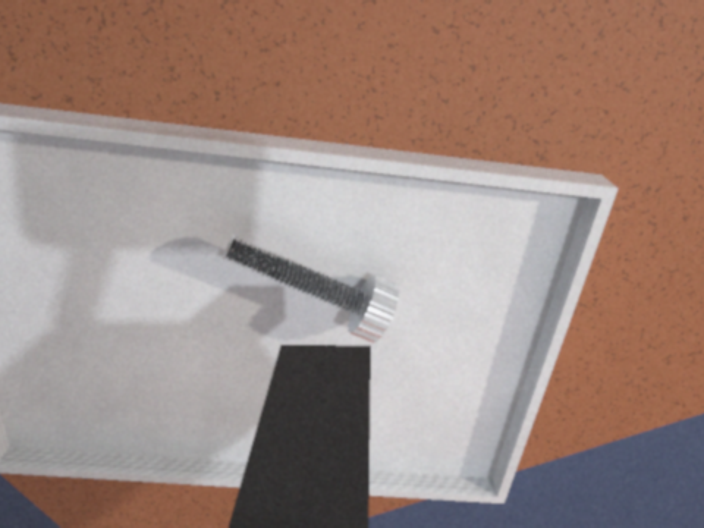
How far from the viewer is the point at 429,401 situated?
23.7cm

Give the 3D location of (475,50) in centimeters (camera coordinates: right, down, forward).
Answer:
(4.0, -6.9, 17.0)

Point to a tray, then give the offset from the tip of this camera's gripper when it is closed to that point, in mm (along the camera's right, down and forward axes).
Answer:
(188, 339), offset (-62, 7, 99)

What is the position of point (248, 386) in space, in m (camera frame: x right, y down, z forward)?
(-0.045, 0.054, 0.234)

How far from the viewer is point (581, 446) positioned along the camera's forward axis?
0.835 feet

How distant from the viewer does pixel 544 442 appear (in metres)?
0.253

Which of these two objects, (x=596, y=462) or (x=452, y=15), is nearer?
(x=452, y=15)

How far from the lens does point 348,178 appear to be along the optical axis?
18.8 cm

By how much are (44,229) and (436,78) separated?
15.0cm

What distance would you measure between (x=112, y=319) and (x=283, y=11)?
0.446 ft

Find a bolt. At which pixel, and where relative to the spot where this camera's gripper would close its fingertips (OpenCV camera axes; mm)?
(364, 302), offset (10, -10, 71)

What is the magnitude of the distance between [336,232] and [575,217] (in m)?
0.089

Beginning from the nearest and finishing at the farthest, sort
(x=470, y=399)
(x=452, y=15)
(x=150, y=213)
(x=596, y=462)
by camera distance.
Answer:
(x=452, y=15), (x=150, y=213), (x=470, y=399), (x=596, y=462)

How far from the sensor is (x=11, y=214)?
0.197m

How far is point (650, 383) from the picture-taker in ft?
0.772

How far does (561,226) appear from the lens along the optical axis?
196 mm

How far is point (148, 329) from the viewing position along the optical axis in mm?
220

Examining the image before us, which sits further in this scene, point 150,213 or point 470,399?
point 470,399

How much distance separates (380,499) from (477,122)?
0.644 feet
